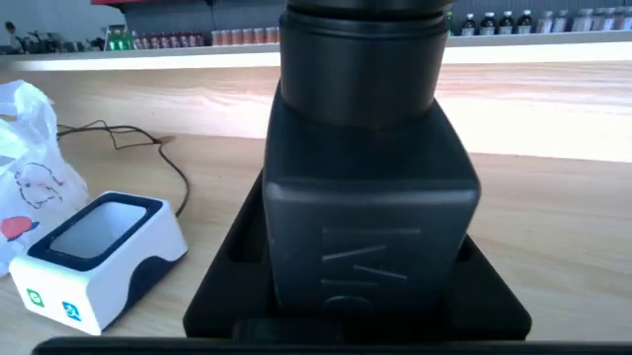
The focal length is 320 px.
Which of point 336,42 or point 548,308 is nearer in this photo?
point 336,42

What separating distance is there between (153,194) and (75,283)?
0.812 feet

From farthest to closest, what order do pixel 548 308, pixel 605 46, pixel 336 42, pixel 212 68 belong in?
1. pixel 212 68
2. pixel 605 46
3. pixel 548 308
4. pixel 336 42

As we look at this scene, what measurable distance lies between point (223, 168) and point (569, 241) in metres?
0.467

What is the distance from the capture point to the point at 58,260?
266 mm

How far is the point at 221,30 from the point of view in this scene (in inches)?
81.78

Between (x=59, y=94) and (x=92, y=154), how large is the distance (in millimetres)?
252

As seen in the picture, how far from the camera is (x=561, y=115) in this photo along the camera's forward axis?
458 mm

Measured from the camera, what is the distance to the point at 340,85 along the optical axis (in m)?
0.061

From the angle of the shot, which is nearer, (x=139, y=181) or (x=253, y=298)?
(x=253, y=298)

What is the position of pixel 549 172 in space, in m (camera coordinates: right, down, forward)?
(0.325, -0.009, 0.449)

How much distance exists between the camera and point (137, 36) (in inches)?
79.76

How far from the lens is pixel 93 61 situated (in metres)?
0.627

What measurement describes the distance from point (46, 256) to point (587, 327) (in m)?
0.442

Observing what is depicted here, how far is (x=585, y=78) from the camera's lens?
423 millimetres

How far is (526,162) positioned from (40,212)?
25.30 inches

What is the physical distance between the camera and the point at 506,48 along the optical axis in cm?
41.6

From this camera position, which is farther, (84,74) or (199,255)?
(84,74)

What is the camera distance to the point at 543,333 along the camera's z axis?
24.8cm

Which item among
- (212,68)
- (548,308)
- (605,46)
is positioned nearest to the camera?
(548,308)

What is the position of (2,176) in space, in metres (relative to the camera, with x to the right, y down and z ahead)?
(-0.358, -0.003, 0.362)

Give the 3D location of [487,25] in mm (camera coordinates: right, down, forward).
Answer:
(802, -725, 1513)

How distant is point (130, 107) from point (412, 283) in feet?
2.610
